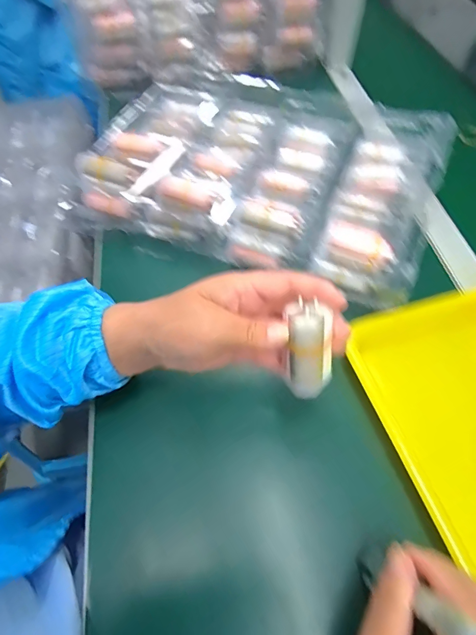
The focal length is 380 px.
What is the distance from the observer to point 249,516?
1.245ft

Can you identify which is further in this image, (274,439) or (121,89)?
(121,89)

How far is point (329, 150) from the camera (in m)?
0.517

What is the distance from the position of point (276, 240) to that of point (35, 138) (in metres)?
0.453

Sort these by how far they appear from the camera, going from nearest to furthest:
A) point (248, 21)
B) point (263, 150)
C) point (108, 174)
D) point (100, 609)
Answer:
point (100, 609)
point (108, 174)
point (263, 150)
point (248, 21)

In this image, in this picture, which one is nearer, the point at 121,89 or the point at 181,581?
the point at 181,581

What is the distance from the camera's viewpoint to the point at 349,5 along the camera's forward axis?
62.3 centimetres

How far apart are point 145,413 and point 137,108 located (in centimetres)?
41.1

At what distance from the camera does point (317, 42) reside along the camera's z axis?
66.0 centimetres

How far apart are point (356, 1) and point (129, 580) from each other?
33.68 inches

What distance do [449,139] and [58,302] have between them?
480 mm

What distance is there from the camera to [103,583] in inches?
13.31

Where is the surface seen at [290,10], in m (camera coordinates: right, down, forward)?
(0.087, -0.508, 0.627)

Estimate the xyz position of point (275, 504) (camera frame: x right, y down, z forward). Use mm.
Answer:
(38, 188, 381)

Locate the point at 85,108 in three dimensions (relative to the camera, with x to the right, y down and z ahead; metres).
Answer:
(-0.249, -0.343, 0.620)

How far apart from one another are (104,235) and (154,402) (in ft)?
0.716

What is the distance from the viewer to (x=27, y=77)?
1.117 m

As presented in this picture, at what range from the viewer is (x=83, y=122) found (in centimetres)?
62.6

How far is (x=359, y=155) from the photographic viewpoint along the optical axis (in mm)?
494

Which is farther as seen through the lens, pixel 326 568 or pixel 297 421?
pixel 297 421

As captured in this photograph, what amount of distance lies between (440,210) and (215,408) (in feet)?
1.107

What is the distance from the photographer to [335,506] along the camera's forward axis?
0.363 metres

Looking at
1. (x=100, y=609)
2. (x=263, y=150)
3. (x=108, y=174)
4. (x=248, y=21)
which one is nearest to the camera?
(x=100, y=609)
